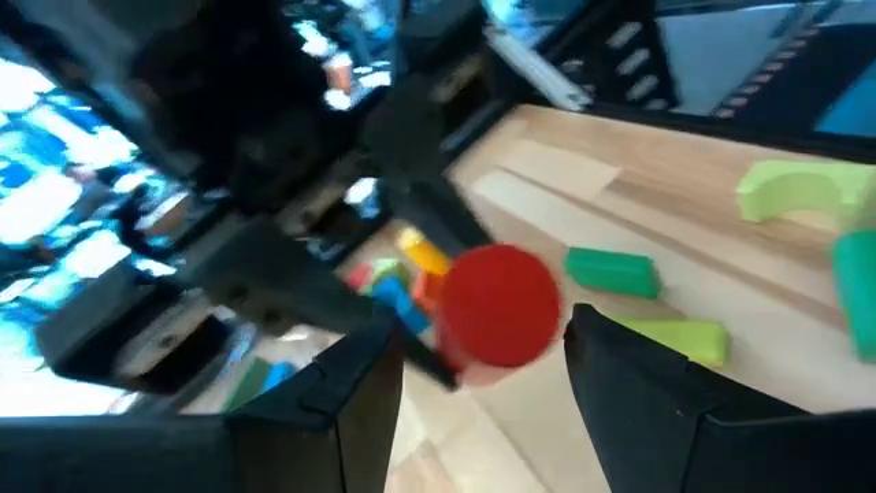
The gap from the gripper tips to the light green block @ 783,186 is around 10 inches.
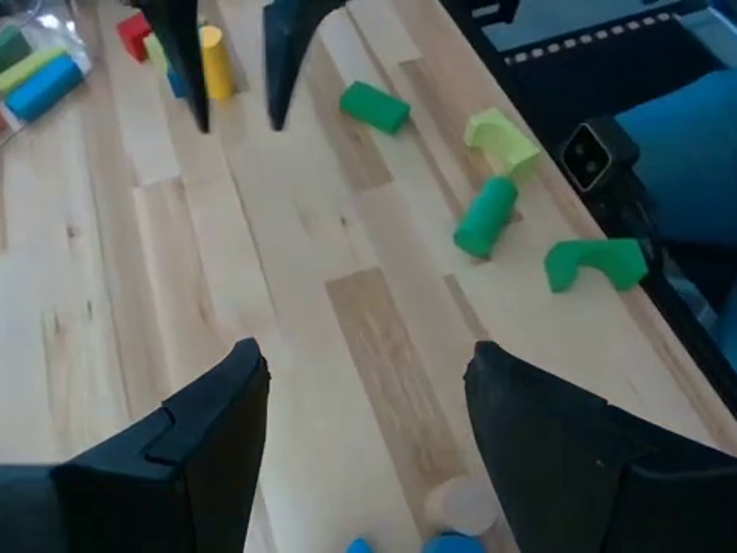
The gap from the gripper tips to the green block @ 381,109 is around 15 inches.
